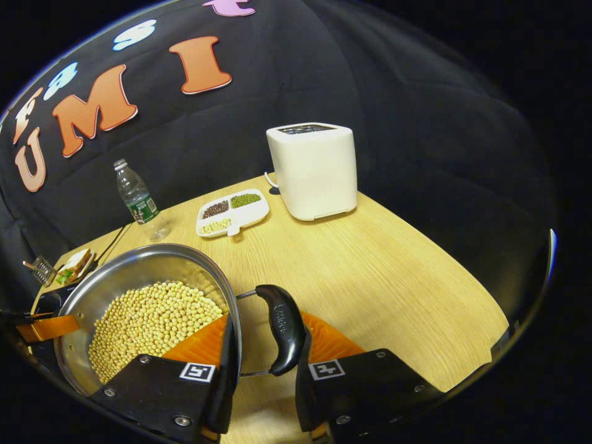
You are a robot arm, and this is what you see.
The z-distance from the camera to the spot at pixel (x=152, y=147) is 49.6 cm.
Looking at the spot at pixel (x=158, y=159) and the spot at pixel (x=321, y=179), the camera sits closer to the spot at pixel (x=321, y=179).
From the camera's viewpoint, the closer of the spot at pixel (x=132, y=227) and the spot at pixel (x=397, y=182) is the spot at pixel (x=132, y=227).
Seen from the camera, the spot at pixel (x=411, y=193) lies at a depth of 69.2 cm.
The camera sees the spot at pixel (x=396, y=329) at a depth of 15.7 cm.
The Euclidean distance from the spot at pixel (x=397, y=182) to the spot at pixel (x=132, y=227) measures 100.2 cm.
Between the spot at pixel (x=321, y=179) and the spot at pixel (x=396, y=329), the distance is 25.1 cm.
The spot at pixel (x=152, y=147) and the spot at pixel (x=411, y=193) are 97.7 cm apart.
